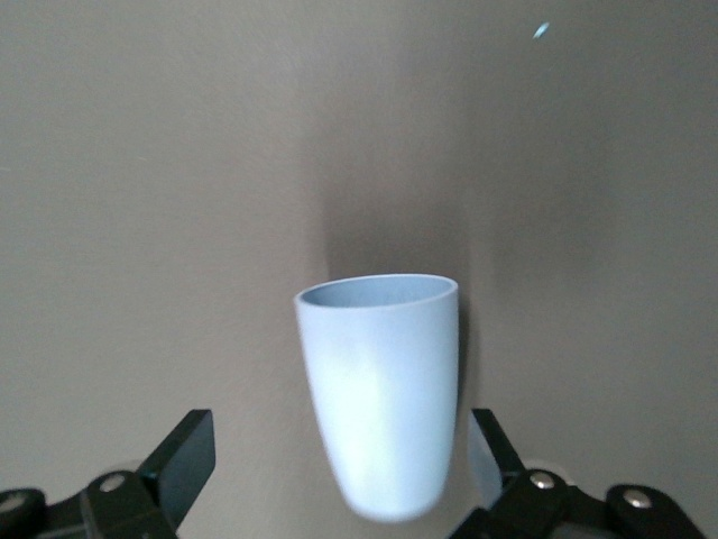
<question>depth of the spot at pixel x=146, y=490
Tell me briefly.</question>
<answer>The depth is 4.2 in.</answer>
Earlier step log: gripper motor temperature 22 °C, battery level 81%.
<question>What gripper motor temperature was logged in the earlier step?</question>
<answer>22 °C</answer>
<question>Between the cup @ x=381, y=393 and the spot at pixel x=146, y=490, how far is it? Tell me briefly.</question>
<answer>The distance is about 4.0 in.</answer>
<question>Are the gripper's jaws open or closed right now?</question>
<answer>The gripper is open, with its two jaws spread wide apart.</answer>
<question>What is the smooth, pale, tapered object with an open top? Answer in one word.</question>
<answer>Cup</answer>
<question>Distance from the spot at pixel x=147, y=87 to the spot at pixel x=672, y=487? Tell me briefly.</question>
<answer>My estimate is 15.4 in.</answer>
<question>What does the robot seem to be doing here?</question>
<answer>It seems to be reaching for an object standing in front of it.</answer>
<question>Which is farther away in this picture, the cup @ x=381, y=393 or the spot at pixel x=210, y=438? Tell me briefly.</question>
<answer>Farther: the cup @ x=381, y=393</answer>
